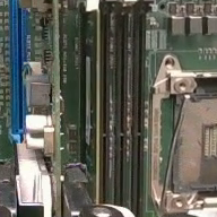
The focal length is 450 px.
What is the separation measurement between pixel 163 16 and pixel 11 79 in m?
0.09

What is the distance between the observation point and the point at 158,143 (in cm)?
27.7

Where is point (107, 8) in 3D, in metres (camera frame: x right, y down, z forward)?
(0.000, -0.054, 0.241)

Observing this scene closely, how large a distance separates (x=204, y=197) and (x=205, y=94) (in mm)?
61

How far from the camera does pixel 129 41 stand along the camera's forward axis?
0.26m

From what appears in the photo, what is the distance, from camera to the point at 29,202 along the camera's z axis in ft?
0.42

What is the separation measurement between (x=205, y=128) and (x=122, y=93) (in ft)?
0.18

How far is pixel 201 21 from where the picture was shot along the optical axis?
0.868 ft

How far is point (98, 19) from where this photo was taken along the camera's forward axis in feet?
0.74

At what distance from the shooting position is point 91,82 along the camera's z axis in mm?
255

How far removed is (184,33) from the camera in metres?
0.26

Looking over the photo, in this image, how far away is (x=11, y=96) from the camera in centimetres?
24.7

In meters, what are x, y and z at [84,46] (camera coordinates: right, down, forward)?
(-0.013, -0.034, 0.250)

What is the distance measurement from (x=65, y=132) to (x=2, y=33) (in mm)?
68

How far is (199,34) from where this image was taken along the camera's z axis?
27.1 centimetres

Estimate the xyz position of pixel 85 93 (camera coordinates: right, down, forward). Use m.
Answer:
(-0.013, -0.009, 0.259)
